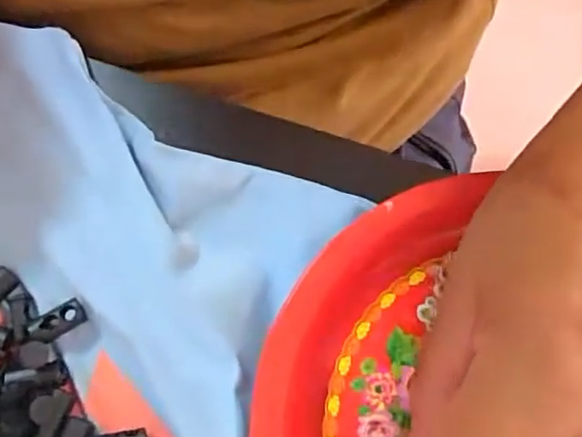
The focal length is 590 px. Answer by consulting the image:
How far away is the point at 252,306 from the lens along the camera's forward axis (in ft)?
0.650

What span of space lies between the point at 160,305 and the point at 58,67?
10.2cm

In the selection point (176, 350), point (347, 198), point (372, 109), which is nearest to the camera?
point (176, 350)

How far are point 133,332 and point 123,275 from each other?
19 mm

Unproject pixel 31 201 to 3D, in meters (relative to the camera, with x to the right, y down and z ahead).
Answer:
(-0.093, -0.006, 0.203)

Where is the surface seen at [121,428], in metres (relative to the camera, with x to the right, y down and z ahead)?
(-0.055, 0.067, 0.184)

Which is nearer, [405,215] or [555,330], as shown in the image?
[555,330]

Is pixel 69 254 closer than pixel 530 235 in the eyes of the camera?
No

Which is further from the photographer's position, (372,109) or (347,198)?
(372,109)

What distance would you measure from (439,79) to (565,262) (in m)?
0.223

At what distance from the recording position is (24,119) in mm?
212

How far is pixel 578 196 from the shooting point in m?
0.147

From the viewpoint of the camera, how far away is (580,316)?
13.2 centimetres

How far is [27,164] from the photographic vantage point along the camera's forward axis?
0.208 meters

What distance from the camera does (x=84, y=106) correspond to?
0.212 m

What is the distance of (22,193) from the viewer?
0.669 ft

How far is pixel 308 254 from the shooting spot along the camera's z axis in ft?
0.675

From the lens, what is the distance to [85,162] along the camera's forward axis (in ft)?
0.672

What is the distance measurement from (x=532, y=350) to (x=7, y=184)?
0.575 ft

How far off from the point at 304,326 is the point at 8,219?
11.0 centimetres

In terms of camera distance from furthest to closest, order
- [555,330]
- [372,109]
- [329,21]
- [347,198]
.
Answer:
[372,109]
[329,21]
[347,198]
[555,330]

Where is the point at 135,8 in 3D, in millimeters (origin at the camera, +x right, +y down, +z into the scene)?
(-63, -84, 234)

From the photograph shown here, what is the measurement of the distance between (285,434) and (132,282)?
67 millimetres
